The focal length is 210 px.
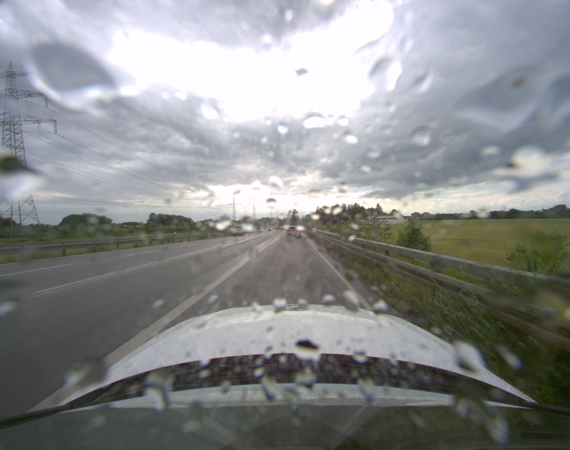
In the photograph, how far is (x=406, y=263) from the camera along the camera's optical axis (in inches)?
167

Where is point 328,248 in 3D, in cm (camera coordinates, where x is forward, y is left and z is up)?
(1323, -245, -153)

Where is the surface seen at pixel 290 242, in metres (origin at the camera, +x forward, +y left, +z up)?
(19.16, -0.13, -1.64)

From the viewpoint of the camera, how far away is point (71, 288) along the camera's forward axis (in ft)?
17.9

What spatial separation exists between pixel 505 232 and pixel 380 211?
6943cm

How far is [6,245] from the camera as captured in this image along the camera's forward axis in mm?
10734

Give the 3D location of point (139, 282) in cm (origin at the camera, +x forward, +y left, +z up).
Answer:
(593, 414, -160)

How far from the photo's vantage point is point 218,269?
7.53 metres

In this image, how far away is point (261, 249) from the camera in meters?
14.0

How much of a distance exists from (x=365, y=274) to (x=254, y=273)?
11.0 ft

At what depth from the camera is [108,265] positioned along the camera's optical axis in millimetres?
8777

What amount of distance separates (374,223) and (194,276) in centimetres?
3024

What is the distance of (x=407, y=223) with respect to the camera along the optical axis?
21.1 metres

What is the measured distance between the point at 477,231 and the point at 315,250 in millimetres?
93869

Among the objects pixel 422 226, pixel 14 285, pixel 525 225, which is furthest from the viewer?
pixel 422 226

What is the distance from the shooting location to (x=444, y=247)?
3754 centimetres

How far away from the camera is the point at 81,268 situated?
27.4 ft

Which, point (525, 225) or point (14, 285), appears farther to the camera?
point (525, 225)

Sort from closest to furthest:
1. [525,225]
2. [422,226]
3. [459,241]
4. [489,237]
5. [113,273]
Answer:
[113,273]
[525,225]
[422,226]
[459,241]
[489,237]

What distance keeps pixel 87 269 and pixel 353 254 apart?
10.4 metres

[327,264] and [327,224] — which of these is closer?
[327,264]

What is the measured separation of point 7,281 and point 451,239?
2618 inches

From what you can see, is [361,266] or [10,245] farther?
[10,245]
